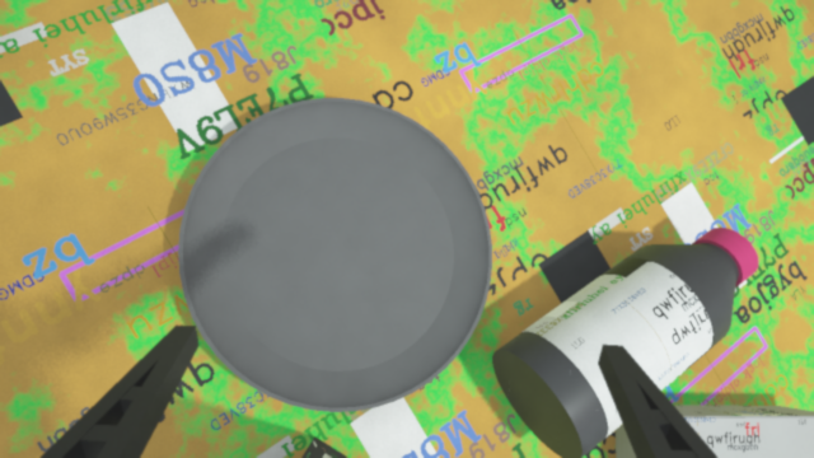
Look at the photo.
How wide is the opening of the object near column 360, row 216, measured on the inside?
~139 mm.

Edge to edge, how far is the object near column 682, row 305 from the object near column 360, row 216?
~13 mm.

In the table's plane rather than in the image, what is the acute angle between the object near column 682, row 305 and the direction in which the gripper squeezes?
~34 deg.

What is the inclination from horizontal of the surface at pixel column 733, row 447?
~0 deg.

